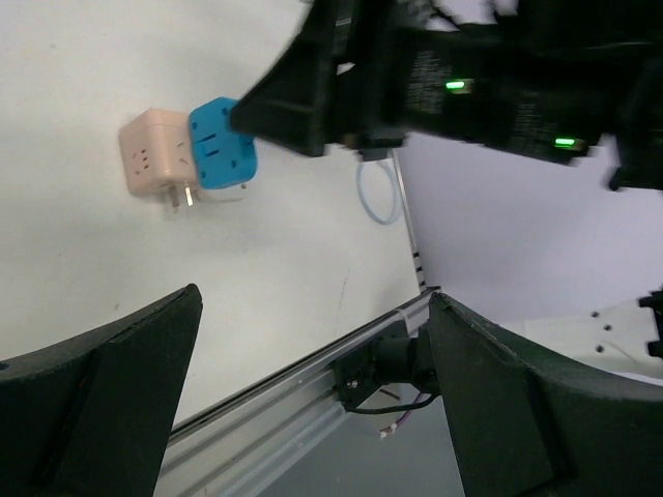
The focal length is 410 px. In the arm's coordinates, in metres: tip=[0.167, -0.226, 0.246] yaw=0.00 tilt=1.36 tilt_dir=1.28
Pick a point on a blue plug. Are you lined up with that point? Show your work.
Blue plug: at (224, 154)
Going straight down, the gripper lands at: (53, 338)
Offset right in the image ≈ 0.051 m
Offset up in the image ≈ 0.138 m
Image right, in the arm's axes = (cos(yaw), sin(yaw)) = (cos(0.00), sin(0.00)) = (1.000, 0.000)
Image up, in the arm's axes = (-sin(yaw), cos(yaw)) = (0.000, 1.000)
Move = offset right × image right + offset up × image up = 0.051 × (1.000, 0.000) + 0.138 × (0.000, 1.000) = (0.051, 0.138) m
Target = tip + move = (0.167, -0.226) + (0.051, 0.138) = (0.218, -0.088) m
Length of the move = √(0.051² + 0.138²) = 0.147 m
Lined up (within 0.02 m)? 0.147 ≥ 0.02, so no
